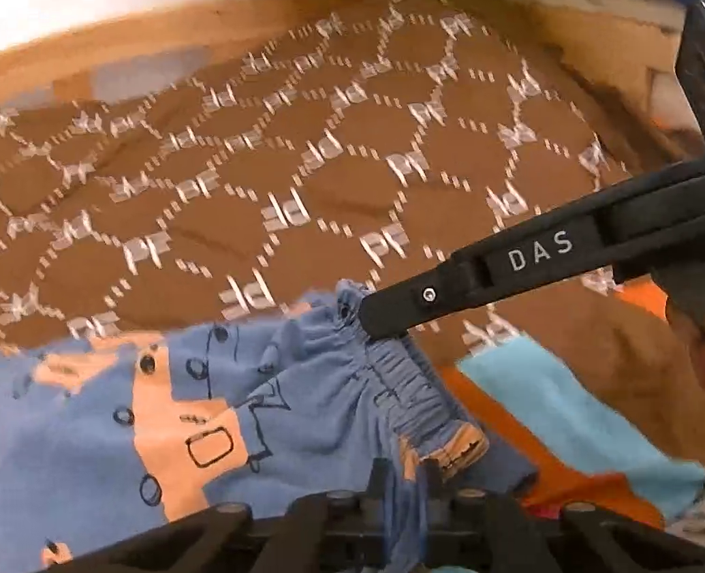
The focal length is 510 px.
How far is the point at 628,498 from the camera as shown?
0.173m

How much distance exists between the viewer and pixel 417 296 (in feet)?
0.487

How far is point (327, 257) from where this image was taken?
33.5 cm

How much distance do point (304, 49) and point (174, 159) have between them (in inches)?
8.43

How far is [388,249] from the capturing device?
341 millimetres

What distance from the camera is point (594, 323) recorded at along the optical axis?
263 mm

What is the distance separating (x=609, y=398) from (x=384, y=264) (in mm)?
169

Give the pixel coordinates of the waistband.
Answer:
(406, 381)

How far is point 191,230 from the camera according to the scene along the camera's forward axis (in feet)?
1.092

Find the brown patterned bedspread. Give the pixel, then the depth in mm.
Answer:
(195, 184), 369 mm

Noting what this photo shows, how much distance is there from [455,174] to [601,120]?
0.567 ft

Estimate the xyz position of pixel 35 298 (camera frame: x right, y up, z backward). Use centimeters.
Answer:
(-21.4, -0.2, -29.1)

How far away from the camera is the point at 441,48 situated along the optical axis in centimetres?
45.6

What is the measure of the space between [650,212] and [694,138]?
33.2 cm

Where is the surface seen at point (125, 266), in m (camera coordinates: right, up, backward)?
(-0.150, 0.016, -0.310)

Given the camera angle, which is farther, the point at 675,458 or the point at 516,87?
the point at 516,87

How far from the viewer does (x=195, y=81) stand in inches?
19.11

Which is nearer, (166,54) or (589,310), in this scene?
(589,310)

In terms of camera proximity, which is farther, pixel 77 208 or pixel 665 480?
pixel 77 208
